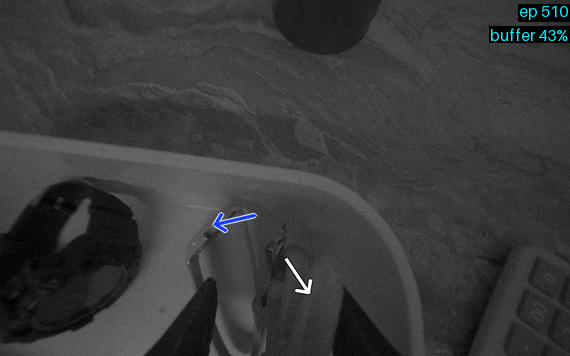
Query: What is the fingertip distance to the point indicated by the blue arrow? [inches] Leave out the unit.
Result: 2.0
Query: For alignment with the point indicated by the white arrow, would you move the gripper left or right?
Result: right
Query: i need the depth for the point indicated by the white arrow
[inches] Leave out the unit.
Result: 2.7
